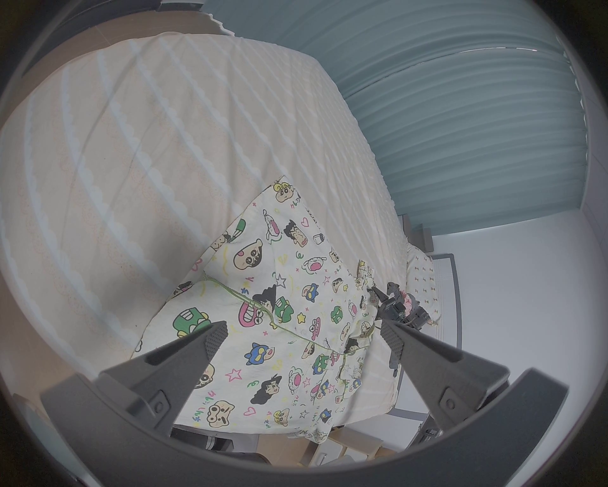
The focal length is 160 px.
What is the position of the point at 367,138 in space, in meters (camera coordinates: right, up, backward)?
(0.534, 0.873, -1.166)

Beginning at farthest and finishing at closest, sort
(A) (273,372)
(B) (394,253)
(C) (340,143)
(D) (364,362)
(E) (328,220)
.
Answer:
(B) (394,253)
(C) (340,143)
(D) (364,362)
(E) (328,220)
(A) (273,372)

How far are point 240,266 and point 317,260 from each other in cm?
19.0

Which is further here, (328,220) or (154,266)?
(328,220)

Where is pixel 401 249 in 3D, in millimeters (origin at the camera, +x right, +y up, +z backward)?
(754, -49, -1142)

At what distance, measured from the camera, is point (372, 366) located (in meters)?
0.558

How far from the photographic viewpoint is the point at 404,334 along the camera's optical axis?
68mm

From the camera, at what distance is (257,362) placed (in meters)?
0.217

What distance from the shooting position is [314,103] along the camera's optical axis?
1.625 feet

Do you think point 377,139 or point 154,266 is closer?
point 154,266

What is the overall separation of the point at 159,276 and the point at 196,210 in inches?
3.87

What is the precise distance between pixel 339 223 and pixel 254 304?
0.340 metres

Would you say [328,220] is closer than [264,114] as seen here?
No

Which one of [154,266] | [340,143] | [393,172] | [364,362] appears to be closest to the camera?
[154,266]

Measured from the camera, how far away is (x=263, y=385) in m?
0.217

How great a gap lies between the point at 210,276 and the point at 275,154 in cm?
27.2

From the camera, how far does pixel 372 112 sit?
98.5 centimetres

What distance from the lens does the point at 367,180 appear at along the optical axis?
2.487 ft

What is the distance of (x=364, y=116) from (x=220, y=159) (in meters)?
1.328

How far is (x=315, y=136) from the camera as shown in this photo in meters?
0.455

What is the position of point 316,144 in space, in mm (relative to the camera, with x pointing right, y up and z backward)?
(40, 299, -448)

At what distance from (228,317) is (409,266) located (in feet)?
4.648

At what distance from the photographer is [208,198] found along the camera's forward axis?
0.689 ft
